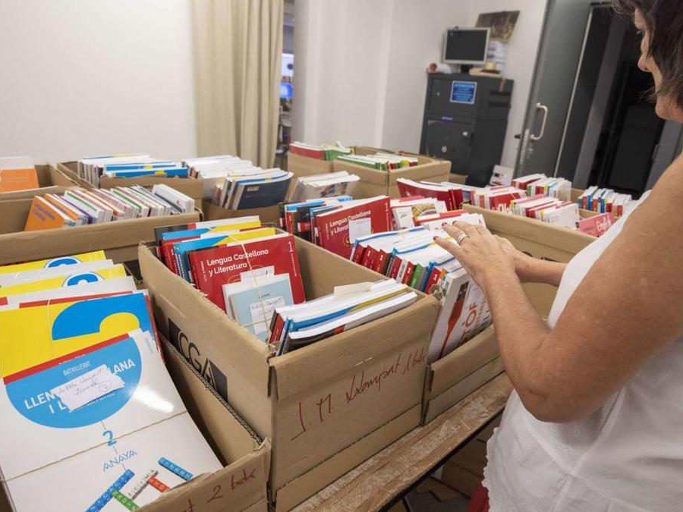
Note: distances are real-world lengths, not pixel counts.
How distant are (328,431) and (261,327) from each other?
1.11 feet

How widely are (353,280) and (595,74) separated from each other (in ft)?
14.6

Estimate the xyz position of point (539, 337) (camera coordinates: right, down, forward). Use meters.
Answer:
(0.27, 0.11, 0.59)

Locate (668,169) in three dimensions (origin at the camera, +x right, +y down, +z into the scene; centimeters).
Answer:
(37, -10, 48)

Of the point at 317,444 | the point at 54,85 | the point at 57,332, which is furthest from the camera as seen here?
the point at 54,85

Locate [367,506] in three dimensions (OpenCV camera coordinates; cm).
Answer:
(5, 44, 78)

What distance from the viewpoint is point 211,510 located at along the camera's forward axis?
62cm

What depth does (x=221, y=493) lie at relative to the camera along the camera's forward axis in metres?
0.62

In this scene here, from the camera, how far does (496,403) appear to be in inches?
40.9

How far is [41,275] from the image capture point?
3.47 feet

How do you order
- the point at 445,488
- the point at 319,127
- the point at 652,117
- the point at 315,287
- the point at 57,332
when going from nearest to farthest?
1. the point at 57,332
2. the point at 315,287
3. the point at 445,488
4. the point at 319,127
5. the point at 652,117

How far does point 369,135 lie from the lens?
14.0 ft

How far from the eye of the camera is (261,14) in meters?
3.14

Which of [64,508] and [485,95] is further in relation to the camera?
[485,95]

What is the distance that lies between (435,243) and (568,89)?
2.96 meters

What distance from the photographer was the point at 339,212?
1282 mm

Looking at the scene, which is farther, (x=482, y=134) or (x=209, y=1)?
(x=482, y=134)

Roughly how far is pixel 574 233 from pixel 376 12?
3235 mm

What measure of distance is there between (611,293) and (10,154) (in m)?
3.14

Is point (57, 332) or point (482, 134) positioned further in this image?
point (482, 134)

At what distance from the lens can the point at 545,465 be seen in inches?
27.2

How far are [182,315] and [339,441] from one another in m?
0.40

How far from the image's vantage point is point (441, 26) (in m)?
4.37
